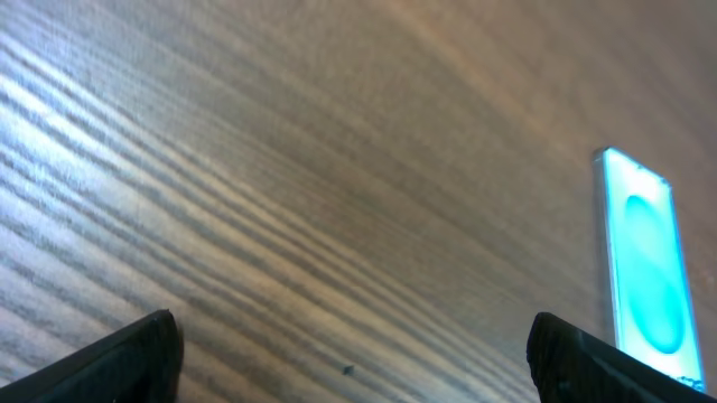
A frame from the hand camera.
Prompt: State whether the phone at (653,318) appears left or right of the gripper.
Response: Right.

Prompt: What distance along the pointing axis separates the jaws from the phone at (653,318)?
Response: 0.081 m.

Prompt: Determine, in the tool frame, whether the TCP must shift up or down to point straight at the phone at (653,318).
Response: Down.

